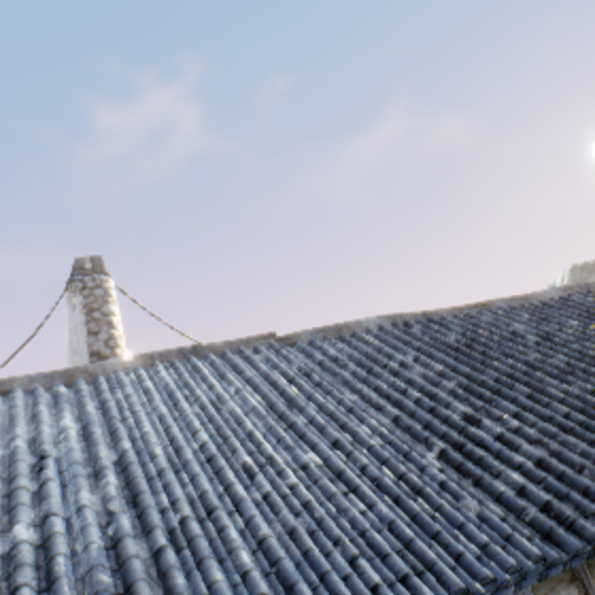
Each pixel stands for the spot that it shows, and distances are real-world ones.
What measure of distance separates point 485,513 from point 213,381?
3288mm

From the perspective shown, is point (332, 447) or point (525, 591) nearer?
point (525, 591)

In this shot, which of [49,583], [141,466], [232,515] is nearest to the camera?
[49,583]

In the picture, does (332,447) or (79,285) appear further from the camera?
(79,285)

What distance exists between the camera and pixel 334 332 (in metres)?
8.51

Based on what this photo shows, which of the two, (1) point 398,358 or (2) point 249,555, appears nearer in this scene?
(2) point 249,555

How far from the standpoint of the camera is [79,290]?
11.6 metres

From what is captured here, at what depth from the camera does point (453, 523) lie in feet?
14.9

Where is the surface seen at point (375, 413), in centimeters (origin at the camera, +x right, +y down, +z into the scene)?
(75, 99, 636)

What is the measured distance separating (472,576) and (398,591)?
432mm

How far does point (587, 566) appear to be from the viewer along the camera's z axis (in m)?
4.89

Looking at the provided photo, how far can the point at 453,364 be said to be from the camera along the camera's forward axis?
284 inches

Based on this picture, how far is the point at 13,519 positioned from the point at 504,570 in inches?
123

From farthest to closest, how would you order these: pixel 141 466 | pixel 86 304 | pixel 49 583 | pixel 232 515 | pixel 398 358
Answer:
1. pixel 86 304
2. pixel 398 358
3. pixel 141 466
4. pixel 232 515
5. pixel 49 583

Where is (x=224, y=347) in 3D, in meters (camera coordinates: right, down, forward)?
(-0.76, 0.49, 8.08)

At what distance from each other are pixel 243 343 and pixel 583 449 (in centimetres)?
404

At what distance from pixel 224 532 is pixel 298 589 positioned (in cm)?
76

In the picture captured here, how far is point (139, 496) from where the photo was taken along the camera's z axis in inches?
204

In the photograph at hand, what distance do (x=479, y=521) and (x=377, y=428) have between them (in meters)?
1.45

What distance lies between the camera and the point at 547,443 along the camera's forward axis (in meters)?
5.46

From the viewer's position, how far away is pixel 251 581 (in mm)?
4168

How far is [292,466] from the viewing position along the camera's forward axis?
214 inches

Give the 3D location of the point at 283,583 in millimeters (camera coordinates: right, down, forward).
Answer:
(-29, 1521, 4166)
